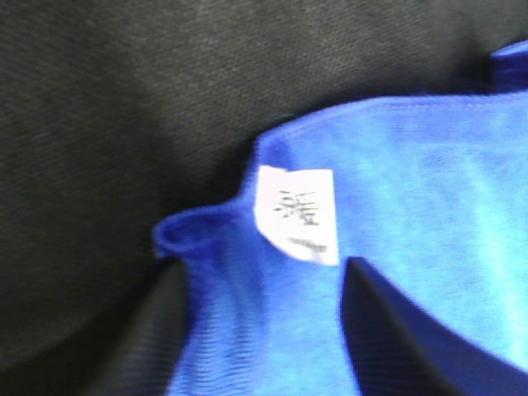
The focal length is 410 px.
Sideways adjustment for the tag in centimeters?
right 1 centimetre
